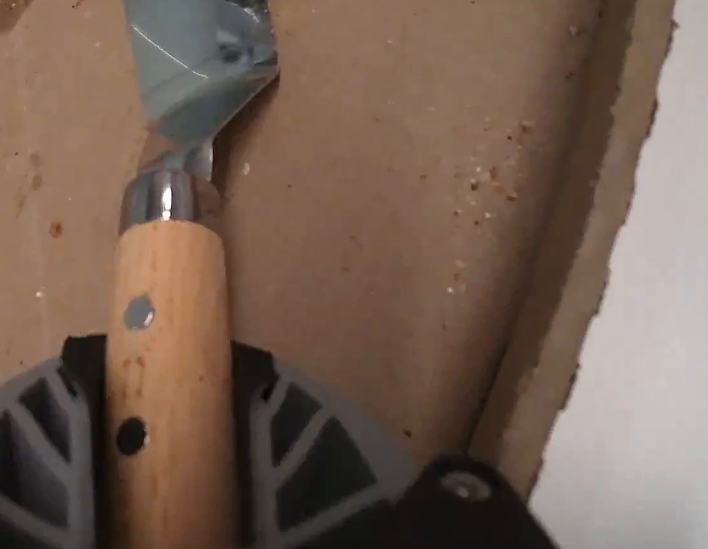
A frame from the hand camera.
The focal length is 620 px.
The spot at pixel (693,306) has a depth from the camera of 12.3 cm.
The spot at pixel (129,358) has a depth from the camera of 10.3 cm.
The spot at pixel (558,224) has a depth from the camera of 11.4 cm.
